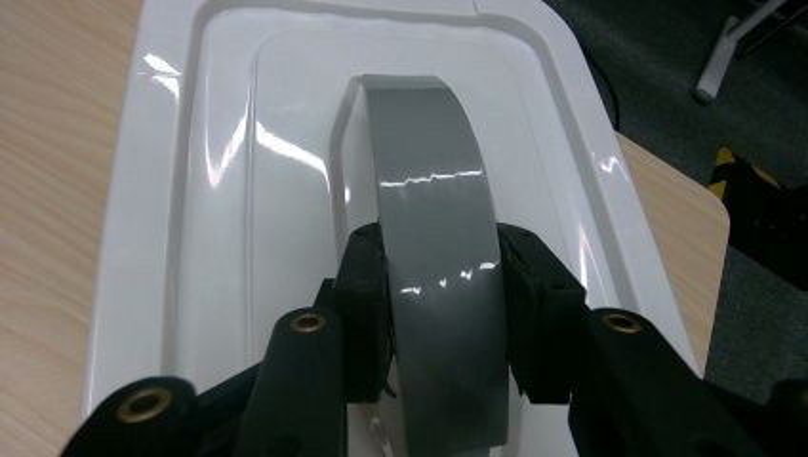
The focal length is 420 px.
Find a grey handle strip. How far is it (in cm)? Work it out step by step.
Pixel: (435, 208)
Edge pixels: (389, 267), (499, 254)
Size in pixels = sqrt((499 - 389)^2 + (267 - 254)^2) = 111 px
True size: about 2.4 cm
Depth = focal length * true size / size in pixels = 420 * 2.4 / 111 = 9.1 cm
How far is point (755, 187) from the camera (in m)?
1.255
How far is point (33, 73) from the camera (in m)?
0.252
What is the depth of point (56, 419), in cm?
19.5
